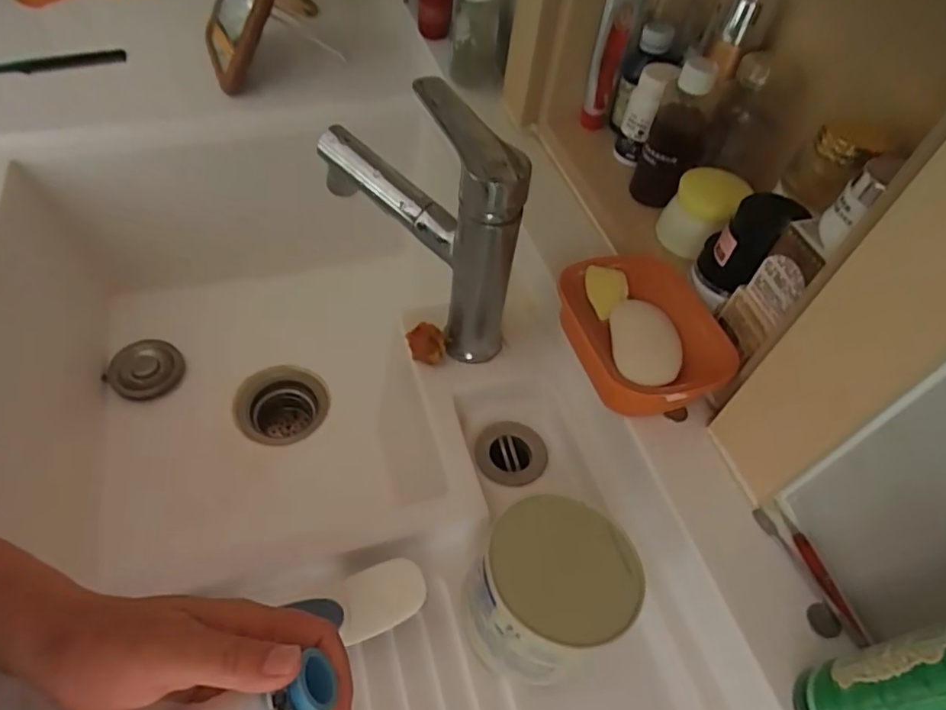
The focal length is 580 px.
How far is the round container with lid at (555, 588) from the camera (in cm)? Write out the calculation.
Endpoints: (550, 494), (550, 683)
Real span ≈ 11.7 cm
Apparent span = 683 - 494 = 189 px
Distance from the camera = focal length × real span / apparent span = 580 × 11.7 / 189 = 35.9 cm
